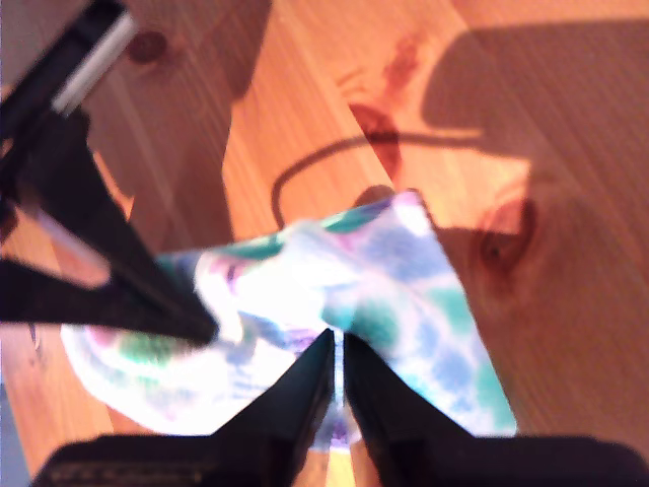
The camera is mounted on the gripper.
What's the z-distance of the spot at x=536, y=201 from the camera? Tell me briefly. The spot at x=536, y=201 sits 14.1 centimeters from the camera.
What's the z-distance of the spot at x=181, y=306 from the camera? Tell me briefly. The spot at x=181, y=306 sits 16.4 centimeters from the camera.
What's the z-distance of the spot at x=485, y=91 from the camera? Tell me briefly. The spot at x=485, y=91 sits 14.9 centimeters from the camera.
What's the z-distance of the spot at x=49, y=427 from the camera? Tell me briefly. The spot at x=49, y=427 sits 26.5 centimeters from the camera.
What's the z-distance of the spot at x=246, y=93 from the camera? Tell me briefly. The spot at x=246, y=93 sits 19.7 centimeters from the camera.
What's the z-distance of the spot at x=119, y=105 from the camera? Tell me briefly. The spot at x=119, y=105 sits 23.8 centimeters from the camera.
